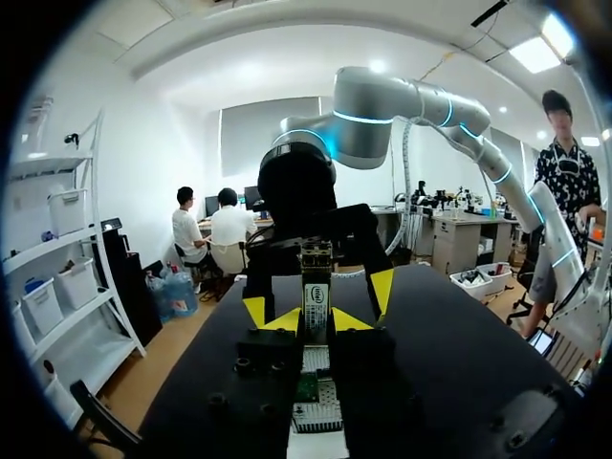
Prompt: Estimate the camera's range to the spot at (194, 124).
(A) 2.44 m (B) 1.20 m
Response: (A)

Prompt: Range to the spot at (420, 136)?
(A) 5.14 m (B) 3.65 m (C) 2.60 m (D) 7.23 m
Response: (C)

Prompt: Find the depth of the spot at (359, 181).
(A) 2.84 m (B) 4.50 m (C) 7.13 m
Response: (A)

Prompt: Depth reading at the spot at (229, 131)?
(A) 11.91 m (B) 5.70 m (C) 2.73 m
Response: (C)

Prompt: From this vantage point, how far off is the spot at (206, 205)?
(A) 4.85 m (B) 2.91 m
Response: (B)

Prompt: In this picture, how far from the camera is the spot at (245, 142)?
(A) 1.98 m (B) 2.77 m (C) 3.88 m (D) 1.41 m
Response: (B)

